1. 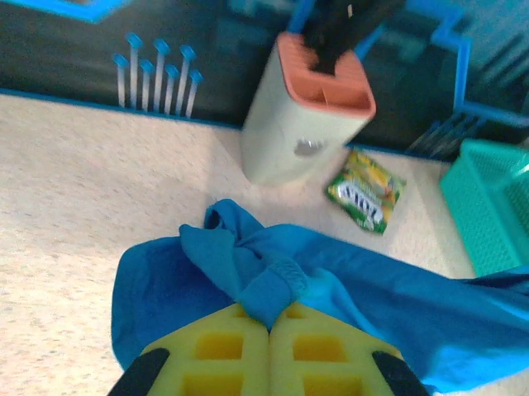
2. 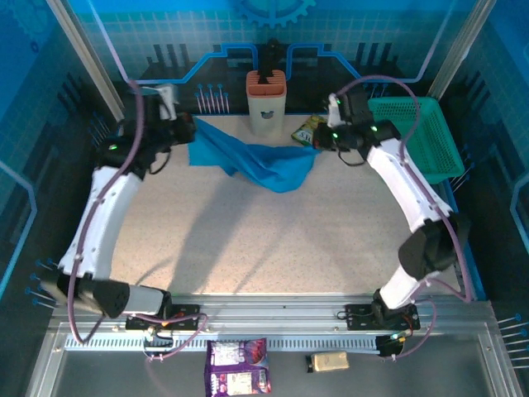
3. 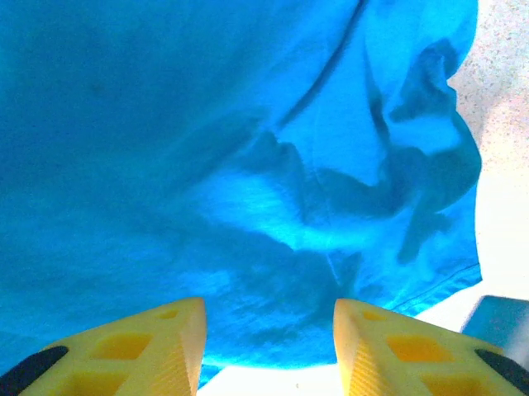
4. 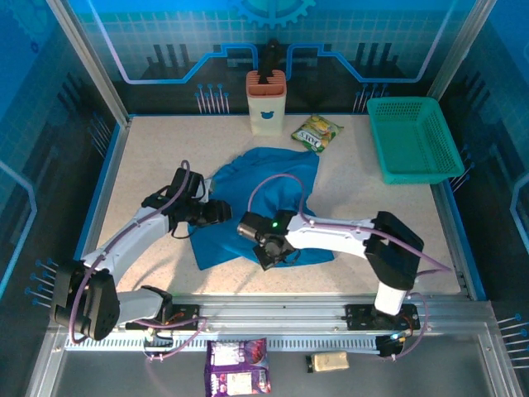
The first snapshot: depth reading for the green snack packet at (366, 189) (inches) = 24
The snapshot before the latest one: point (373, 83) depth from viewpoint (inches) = 9
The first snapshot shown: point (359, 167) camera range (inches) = 24
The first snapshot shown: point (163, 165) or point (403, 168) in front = point (163, 165)
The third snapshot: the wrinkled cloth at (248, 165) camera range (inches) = 8
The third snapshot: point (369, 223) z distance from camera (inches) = 10
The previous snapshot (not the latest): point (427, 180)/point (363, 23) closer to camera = point (363, 23)
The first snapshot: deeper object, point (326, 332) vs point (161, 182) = point (161, 182)
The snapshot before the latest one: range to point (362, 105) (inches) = 9
